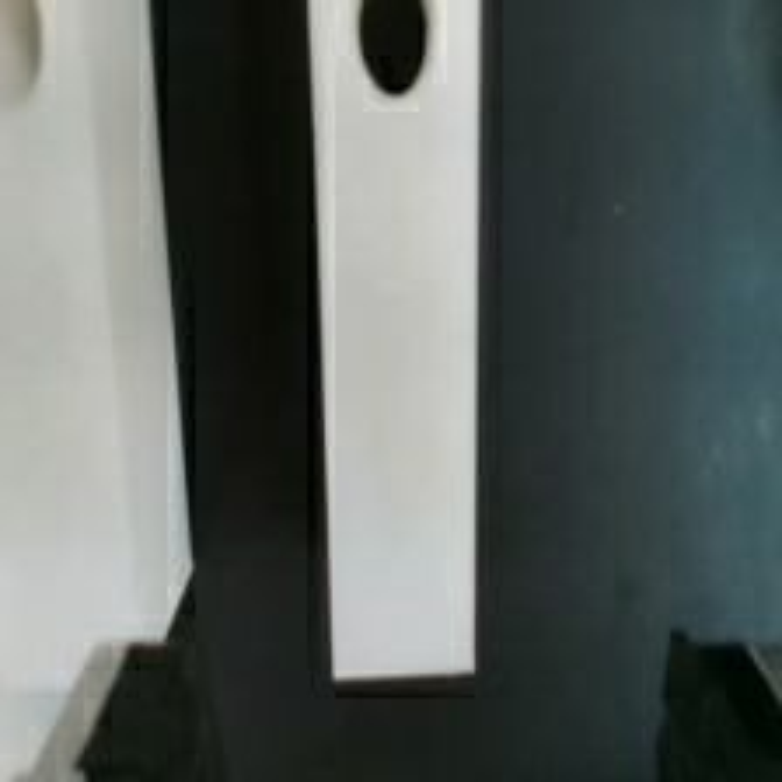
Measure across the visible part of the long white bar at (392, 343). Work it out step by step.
True size ≈ 3.0 cm
Opposite edges: (322, 343), (476, 343)
Apparent size = 476 - 322 = 154 px
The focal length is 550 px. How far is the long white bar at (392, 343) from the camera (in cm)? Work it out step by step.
Depth = focal length × true size / apparent size = 550 × 3.0 / 154 = 10.7 cm
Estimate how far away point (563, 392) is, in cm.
14.3
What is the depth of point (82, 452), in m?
0.12
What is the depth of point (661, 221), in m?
0.14
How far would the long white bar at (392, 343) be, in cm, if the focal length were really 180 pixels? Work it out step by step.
Depth = focal length × true size / apparent size = 180 × 3.0 / 154 = 3.5 cm
